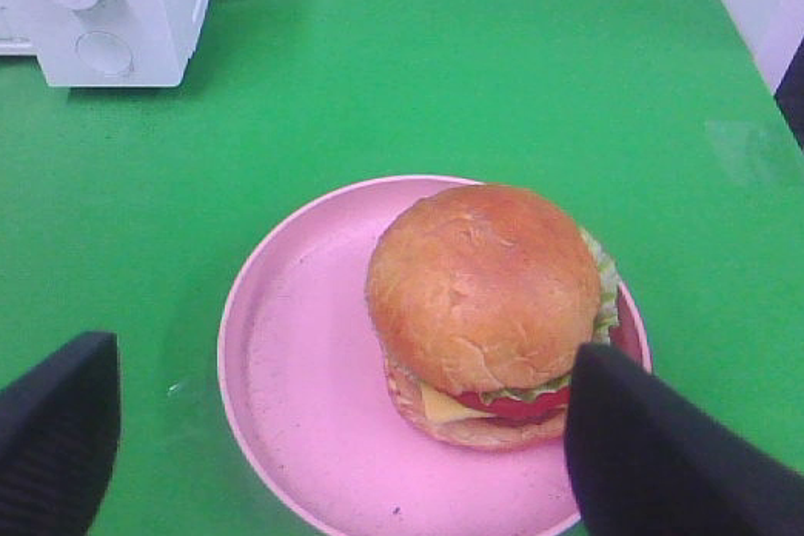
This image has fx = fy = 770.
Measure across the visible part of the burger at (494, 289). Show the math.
Real size ~ 11.9 cm
Opposite edges: (421, 430), (543, 197)
Size in pixels = sqrt((543 - 421)**2 + (430 - 197)**2) = 263 px
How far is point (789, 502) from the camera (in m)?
0.08
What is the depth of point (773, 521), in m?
0.08
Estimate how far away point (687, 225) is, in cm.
45.4
